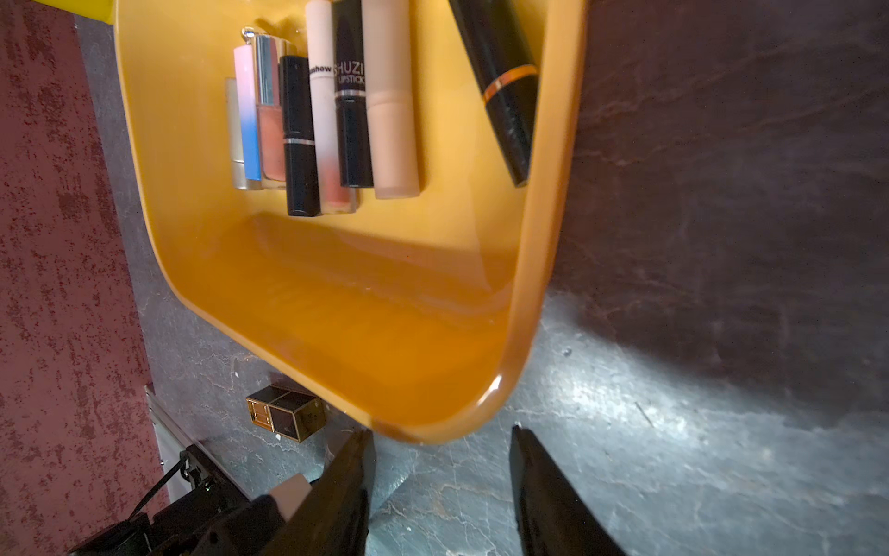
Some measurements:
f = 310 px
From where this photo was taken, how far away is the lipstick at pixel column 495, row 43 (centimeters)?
10 cm or so.
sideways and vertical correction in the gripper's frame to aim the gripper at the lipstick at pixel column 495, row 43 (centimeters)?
Move the gripper 2 cm to the right and 10 cm up.
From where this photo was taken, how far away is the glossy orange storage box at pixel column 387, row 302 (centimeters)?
17 cm or so.
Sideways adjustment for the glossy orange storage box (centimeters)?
Estimate: 3 cm to the left.
